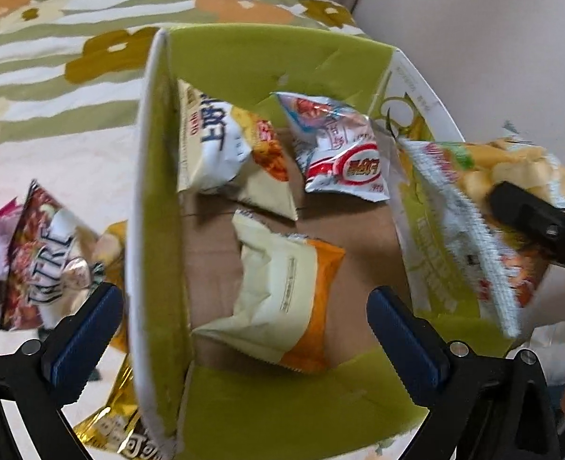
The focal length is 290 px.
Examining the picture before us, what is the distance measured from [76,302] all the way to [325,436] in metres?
0.181

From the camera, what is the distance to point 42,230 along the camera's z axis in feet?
0.485

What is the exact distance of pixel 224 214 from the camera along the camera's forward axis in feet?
0.875

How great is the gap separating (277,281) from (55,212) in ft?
0.535

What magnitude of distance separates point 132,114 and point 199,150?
393 millimetres

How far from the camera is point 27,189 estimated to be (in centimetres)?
21.6

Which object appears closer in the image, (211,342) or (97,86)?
(211,342)

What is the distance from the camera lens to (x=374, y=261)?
11.27 inches

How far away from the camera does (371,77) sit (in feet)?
0.930

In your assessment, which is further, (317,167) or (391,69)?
(391,69)

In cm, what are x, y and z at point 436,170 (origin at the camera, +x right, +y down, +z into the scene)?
(8.2, -2.9, 13.4)

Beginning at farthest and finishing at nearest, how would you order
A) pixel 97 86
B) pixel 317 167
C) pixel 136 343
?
pixel 97 86
pixel 317 167
pixel 136 343

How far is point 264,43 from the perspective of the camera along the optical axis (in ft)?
0.754

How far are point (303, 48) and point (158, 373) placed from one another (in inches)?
11.35

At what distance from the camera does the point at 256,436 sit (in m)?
0.122

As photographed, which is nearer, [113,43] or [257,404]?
[257,404]

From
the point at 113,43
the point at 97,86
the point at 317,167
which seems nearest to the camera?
the point at 317,167

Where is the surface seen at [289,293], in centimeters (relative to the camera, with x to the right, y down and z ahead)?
(0.5, 4.3, 19.5)

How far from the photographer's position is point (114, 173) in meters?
0.256

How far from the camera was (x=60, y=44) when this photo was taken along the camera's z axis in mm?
486

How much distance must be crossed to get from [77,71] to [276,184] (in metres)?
0.618

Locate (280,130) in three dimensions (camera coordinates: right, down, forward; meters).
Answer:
(0.000, -0.112, 0.316)

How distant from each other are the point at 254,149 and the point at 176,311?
0.135 m
